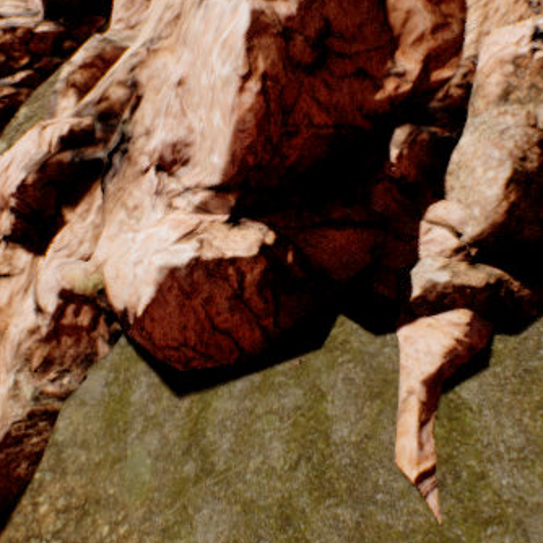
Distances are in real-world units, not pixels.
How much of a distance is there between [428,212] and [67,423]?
12.1 meters

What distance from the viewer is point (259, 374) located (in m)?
13.3

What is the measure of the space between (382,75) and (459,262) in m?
5.07

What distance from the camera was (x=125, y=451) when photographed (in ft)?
47.0

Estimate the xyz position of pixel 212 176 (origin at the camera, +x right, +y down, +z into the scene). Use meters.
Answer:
(-1.68, -2.70, 14.44)

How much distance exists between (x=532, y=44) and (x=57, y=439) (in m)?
16.3

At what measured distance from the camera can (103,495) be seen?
46.1ft

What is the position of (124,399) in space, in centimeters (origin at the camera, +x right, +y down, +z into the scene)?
(-427, 365, 1519)

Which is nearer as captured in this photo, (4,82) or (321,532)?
(321,532)

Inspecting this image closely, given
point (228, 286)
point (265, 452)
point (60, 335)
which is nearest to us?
point (265, 452)

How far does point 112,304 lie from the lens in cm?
1635

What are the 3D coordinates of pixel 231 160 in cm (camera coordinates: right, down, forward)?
(-105, -294, 1346)

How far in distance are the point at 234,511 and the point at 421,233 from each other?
764 centimetres

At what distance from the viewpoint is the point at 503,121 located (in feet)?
36.6

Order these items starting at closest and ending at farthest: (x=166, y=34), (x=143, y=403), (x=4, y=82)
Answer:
1. (x=143, y=403)
2. (x=166, y=34)
3. (x=4, y=82)

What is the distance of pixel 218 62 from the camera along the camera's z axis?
1297 centimetres

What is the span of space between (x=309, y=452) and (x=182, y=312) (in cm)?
473

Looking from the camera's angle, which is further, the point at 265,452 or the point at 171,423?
the point at 171,423

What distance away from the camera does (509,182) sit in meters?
10.3

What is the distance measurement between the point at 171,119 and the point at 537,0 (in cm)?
1064

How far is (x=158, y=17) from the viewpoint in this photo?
19.7 meters

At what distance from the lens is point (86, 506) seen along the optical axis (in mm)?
14137
